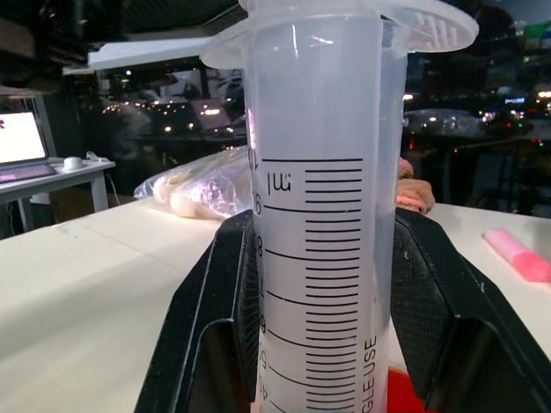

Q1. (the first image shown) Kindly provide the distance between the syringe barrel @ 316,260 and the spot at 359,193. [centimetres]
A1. 1.6 cm

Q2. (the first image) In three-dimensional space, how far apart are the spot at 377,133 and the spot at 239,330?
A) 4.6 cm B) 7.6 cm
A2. A

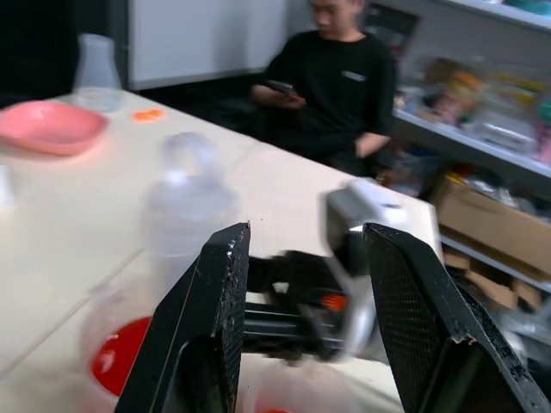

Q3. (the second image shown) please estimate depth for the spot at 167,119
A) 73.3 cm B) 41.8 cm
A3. A

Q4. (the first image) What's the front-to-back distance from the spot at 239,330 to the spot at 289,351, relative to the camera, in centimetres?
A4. 2.3 cm

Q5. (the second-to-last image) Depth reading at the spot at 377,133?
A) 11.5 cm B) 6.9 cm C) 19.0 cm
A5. B

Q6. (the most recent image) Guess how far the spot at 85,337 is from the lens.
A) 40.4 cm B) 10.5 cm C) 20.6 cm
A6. C

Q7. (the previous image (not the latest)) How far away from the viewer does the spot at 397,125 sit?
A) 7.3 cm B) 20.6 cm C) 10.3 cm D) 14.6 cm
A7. A

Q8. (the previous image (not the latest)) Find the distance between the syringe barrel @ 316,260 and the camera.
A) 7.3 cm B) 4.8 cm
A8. A

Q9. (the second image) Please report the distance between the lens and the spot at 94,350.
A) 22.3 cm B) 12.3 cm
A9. A

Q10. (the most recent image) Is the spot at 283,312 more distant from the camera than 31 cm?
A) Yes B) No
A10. B

